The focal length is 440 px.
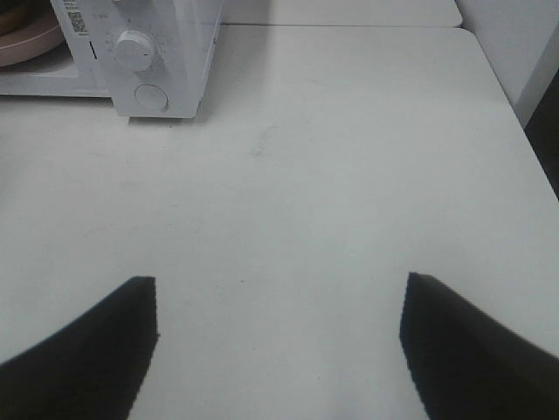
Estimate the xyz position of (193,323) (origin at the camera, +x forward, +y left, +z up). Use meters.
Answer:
(0.373, 0.073, -0.111)

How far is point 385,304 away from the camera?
38.3 centimetres

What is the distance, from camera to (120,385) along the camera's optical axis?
9.5 centimetres

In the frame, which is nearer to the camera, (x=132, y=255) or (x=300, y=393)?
(x=300, y=393)

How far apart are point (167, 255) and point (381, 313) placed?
0.203 metres

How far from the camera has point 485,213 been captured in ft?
1.473

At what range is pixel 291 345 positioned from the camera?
1.182ft

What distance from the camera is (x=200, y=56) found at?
52.4 centimetres

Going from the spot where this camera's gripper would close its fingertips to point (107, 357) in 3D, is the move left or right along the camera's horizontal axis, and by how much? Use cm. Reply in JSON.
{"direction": "left", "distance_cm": 3.5}

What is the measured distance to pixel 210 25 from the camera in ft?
1.914

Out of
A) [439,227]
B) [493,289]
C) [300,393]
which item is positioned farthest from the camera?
[439,227]

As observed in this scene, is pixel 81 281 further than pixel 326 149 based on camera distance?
No

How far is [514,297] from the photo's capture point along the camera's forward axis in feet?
1.276

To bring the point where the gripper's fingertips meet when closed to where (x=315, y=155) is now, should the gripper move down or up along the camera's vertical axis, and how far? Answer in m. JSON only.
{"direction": "up", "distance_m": 0.075}

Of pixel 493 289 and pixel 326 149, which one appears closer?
pixel 493 289

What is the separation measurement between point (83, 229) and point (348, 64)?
0.409 meters

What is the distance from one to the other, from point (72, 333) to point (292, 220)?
0.360 meters

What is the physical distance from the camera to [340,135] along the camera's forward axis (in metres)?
0.524

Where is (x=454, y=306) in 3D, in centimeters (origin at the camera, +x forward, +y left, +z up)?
(9.7, -3.9, -2.5)

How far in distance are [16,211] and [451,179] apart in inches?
18.05

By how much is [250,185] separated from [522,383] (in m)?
0.411

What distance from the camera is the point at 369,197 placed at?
46.2 centimetres

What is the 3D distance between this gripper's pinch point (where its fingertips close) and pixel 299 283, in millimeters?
280

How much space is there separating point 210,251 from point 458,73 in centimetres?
42.7

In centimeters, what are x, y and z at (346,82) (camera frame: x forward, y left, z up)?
(59.1, -9.0, 14.9)

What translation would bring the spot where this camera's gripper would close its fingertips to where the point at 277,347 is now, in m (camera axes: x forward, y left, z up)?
(0.238, 0.002, -0.095)

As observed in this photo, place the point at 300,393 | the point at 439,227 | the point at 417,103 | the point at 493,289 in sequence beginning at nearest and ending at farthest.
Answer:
the point at 300,393 → the point at 493,289 → the point at 439,227 → the point at 417,103
